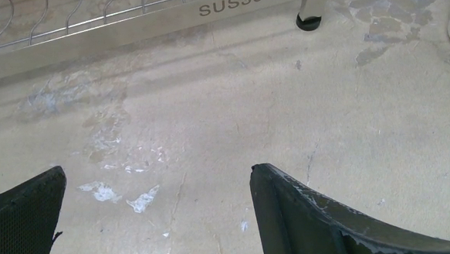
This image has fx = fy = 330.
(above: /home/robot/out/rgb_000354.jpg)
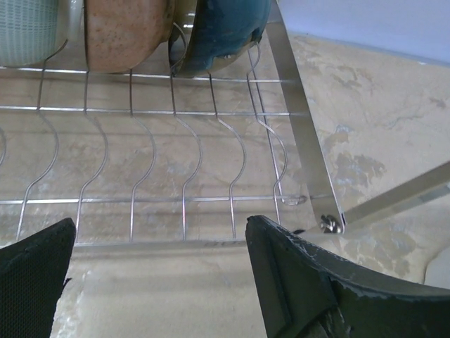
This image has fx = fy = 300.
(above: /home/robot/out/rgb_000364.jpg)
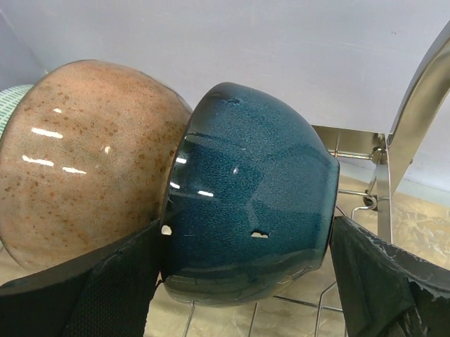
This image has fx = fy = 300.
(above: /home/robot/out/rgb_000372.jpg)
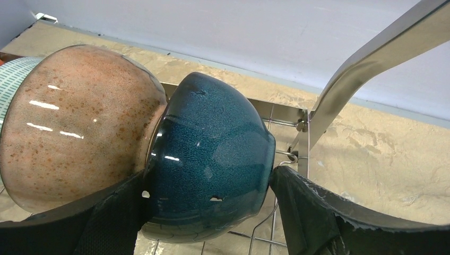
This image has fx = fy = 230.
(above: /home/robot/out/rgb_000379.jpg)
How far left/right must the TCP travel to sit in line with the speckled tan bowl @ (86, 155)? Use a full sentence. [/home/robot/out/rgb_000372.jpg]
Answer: Measured left/right from the fingertips, the speckled tan bowl @ (86, 155) sits 69 mm to the left.
